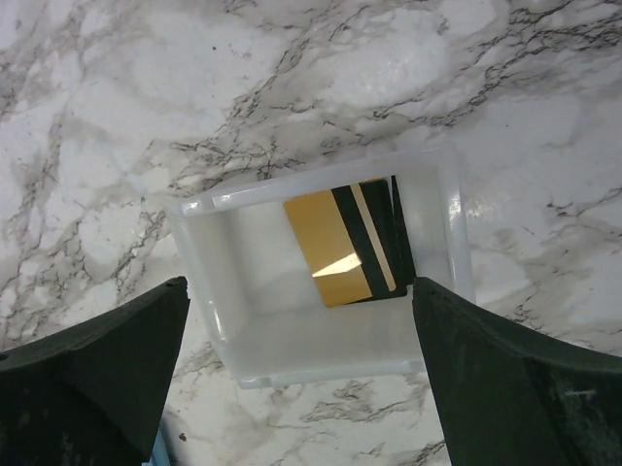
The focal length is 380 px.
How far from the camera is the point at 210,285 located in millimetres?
273

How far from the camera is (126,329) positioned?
0.101 m

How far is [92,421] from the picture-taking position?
0.086 m

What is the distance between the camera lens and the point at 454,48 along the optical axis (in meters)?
0.229

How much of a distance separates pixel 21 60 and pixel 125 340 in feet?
0.929

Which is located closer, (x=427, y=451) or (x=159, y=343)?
(x=159, y=343)

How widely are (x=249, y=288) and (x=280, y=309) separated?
29 millimetres

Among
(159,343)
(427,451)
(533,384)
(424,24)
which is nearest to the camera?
(533,384)

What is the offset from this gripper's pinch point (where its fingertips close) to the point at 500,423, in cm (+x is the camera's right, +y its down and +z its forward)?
(4.5, 2.0, -6.9)

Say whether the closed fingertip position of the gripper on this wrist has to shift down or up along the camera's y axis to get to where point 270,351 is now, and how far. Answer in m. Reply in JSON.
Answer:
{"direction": "down", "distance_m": 0.057}

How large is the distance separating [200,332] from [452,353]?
0.256 m

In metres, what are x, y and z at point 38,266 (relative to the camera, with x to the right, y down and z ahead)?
(-0.239, 0.027, 0.326)

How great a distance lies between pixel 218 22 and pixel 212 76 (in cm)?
3.3

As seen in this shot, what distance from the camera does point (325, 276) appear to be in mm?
278

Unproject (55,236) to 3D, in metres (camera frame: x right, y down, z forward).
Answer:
(-0.215, 0.001, 0.314)

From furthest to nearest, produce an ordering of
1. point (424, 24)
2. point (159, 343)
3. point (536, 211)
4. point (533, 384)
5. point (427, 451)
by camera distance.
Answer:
point (427, 451) → point (536, 211) → point (424, 24) → point (159, 343) → point (533, 384)

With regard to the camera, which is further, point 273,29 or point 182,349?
point 182,349

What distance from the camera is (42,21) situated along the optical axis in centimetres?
26.3

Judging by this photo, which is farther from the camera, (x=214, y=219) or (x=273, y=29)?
(x=214, y=219)

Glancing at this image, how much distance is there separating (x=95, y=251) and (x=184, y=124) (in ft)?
0.442

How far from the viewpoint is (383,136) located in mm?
251

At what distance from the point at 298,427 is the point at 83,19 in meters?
0.357

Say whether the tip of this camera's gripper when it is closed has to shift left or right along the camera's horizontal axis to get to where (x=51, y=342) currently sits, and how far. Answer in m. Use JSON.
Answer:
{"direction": "left", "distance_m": 0.055}

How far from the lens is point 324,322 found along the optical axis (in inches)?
10.81

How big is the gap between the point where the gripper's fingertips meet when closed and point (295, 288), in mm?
146

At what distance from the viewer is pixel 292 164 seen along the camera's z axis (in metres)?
0.266

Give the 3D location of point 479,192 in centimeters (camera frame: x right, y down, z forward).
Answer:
(11.0, -2.9, 25.2)
